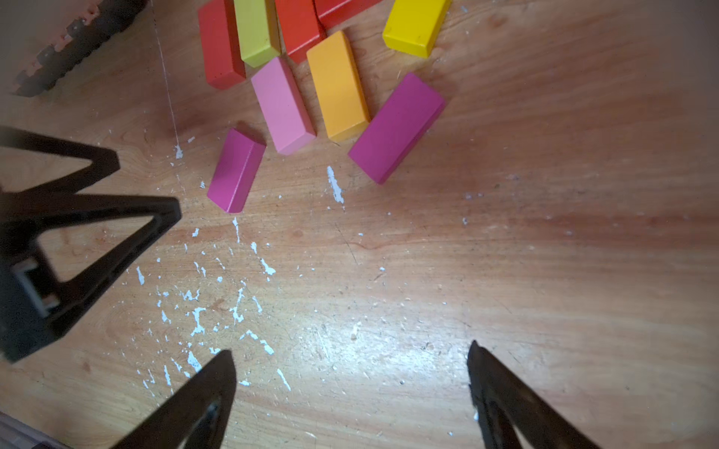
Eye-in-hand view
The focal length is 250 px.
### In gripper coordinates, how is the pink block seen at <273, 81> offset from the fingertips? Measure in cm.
6.1 left; 9.0 up; 14.9 forward

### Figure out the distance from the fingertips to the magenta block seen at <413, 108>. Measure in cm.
13.2

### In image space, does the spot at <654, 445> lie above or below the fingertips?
below

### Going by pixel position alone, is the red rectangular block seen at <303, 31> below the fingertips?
no

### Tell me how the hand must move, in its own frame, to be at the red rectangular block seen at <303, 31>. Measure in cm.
3.6 left; 11.9 up; 15.3 forward

